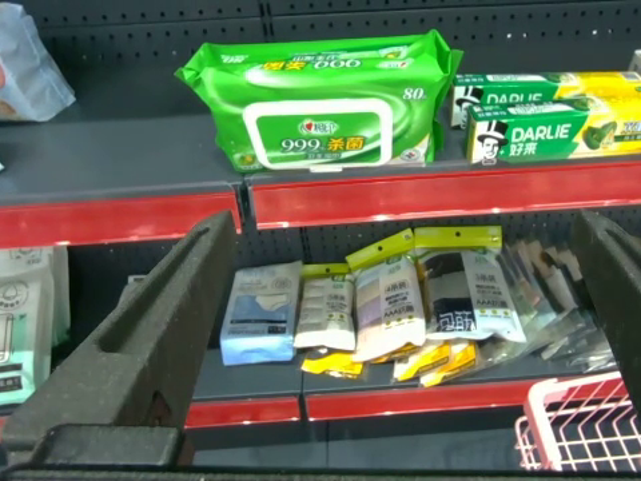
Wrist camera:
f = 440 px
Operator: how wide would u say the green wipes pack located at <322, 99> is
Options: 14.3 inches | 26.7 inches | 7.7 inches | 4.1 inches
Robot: 4.1 inches
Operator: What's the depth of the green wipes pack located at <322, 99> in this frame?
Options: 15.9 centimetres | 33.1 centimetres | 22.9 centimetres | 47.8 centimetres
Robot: 33.1 centimetres
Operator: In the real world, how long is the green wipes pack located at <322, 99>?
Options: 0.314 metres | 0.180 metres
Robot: 0.180 metres
